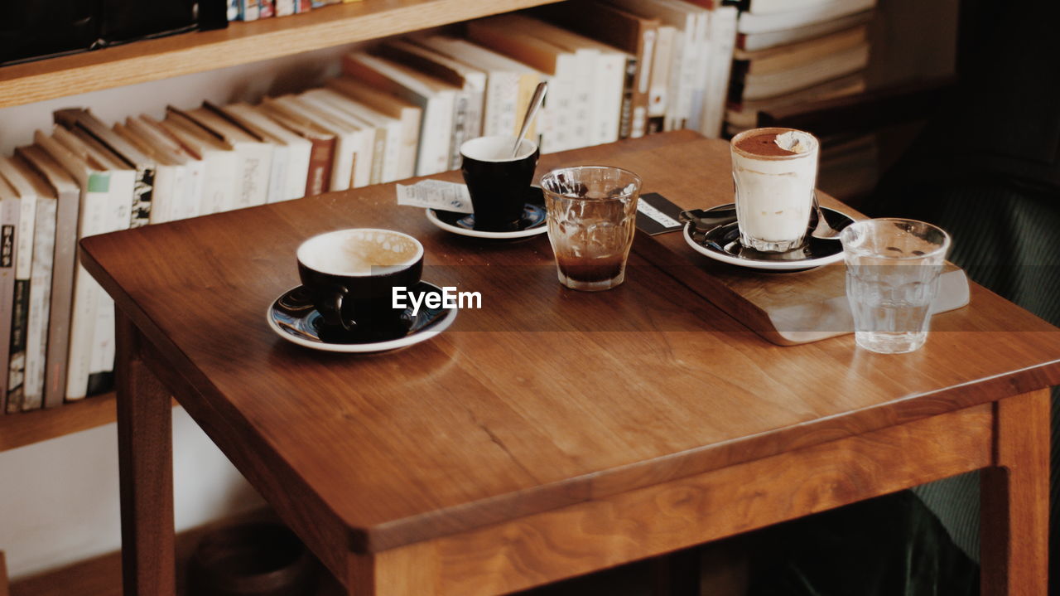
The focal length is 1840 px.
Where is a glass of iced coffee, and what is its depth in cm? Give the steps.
Pixel: (590, 224)
Endpoints: (590, 166), (591, 291)
Span in the image = sqrt((591 - 590)**2 + (291 - 166)**2) = 125 px
Actual span ~ 9.1 cm
Distance from the camera = focal length * actual span / span in the image = 1840 * 9.1 / 125 = 134.0 cm
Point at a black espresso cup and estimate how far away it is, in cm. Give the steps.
Pixel: (359, 279)
Endpoints: (301, 279), (419, 278)
Span in the image = sqrt((419 - 301)**2 + (279 - 278)**2) = 118 px
Actual span ~ 8.1 cm
Distance from the camera = focal length * actual span / span in the image = 1840 * 8.1 / 118 = 126.3 cm
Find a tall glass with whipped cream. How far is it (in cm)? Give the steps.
Pixel: (774, 186)
Endpoints: (772, 251), (776, 128)
Span in the image = sqrt((776 - 772)**2 + (251 - 128)**2) = 123 px
Actual span ~ 8.9 cm
Distance from the camera = focal length * actual span / span in the image = 1840 * 8.9 / 123 = 133.1 cm
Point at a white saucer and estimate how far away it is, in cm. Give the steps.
Pixel: (305, 332)
Endpoints: (265, 317), (451, 323)
Span in the image = sqrt((451 - 265)**2 + (323 - 317)**2) = 186 px
Actual span ~ 13.0 cm
Distance from the camera = focal length * actual span / span in the image = 1840 * 13.0 / 186 = 128.6 cm
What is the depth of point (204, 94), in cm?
193.0
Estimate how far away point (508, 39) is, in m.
1.958
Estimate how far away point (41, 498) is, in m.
1.965
